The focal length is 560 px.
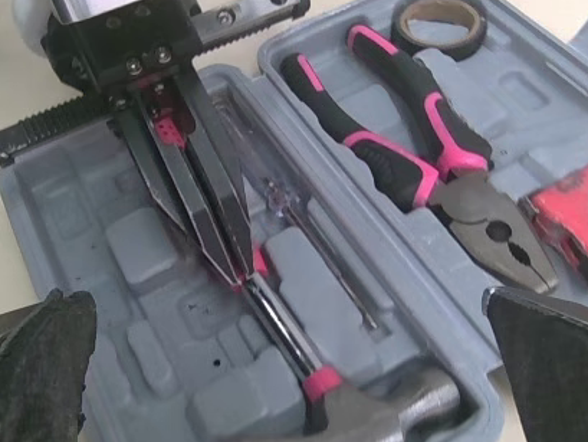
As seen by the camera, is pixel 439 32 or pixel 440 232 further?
pixel 439 32

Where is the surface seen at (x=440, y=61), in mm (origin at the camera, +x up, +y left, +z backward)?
(74, -67, -270)

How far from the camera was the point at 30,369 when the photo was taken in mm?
69

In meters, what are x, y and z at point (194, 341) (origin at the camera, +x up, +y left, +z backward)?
(-0.044, 0.037, -0.203)

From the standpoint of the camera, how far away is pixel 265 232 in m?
0.23

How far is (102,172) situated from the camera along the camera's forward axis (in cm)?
25.1

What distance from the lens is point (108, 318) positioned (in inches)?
8.07

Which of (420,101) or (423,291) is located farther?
(420,101)

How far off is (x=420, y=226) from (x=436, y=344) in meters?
0.05

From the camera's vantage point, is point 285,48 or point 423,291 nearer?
point 423,291

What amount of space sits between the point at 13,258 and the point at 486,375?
0.639ft

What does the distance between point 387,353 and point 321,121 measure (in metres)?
0.10

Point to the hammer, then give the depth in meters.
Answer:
(347, 431), 0.176 meters

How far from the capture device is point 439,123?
241mm

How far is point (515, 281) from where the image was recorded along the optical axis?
20.7cm

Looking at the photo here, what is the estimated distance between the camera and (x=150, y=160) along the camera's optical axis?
0.624 feet

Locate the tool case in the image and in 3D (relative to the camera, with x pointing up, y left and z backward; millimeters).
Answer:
[153, 246], at (-10, 56, -218)

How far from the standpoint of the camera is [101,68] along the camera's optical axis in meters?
0.17

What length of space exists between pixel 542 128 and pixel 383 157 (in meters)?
0.08
